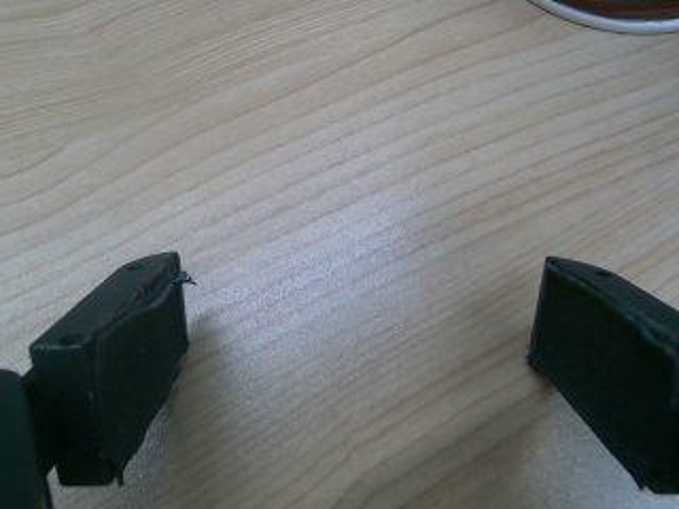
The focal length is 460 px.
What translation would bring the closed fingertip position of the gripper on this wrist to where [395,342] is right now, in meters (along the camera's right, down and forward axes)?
(0.009, 0.012, -0.009)

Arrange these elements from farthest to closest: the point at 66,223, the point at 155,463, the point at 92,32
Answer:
1. the point at 92,32
2. the point at 66,223
3. the point at 155,463

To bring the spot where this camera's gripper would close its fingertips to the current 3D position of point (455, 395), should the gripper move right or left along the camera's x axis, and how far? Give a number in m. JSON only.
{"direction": "right", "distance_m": 0.021}

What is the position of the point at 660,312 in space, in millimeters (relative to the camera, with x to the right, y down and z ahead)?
(47, 9, 70)

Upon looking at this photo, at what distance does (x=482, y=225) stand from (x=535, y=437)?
0.052 meters

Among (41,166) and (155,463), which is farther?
(41,166)

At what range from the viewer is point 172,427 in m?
0.093

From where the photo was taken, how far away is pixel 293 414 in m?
0.096

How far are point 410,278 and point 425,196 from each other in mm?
25

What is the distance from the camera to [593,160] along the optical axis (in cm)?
13.3

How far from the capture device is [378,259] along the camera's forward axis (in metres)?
0.115

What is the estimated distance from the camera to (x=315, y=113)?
137 mm

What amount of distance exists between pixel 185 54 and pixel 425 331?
0.117m

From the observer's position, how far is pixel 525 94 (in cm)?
14.5

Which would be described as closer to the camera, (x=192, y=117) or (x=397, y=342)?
(x=397, y=342)

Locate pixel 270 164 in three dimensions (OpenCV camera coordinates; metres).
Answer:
(-0.019, -0.025, 0.128)

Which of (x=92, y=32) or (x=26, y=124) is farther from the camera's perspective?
(x=92, y=32)

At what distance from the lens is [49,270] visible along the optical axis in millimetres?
109

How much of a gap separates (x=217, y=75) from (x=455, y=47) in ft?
0.258

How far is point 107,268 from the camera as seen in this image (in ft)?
0.360

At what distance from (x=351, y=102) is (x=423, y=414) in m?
0.092

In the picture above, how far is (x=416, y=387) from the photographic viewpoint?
10.0 centimetres

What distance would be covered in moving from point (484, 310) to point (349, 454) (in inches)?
1.78

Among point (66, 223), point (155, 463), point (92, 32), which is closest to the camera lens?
point (155, 463)

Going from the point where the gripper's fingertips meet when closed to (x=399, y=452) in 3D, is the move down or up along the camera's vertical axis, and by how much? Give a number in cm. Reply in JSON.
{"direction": "down", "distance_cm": 3.2}

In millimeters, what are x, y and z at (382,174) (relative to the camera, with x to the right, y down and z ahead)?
(12, -22, 127)

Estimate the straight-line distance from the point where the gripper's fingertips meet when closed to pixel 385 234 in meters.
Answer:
0.016
